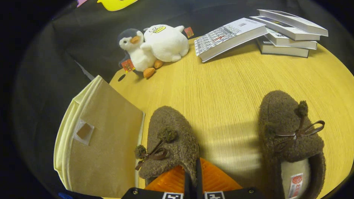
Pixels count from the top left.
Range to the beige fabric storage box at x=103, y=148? 18.3 cm
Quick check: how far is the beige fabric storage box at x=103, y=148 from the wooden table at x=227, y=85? 30.9 cm
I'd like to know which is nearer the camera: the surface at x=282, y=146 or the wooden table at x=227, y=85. The surface at x=282, y=146
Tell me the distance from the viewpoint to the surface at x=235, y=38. 28.3 cm
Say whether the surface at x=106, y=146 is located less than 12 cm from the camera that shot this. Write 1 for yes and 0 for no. 0
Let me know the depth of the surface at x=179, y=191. 6.8 cm
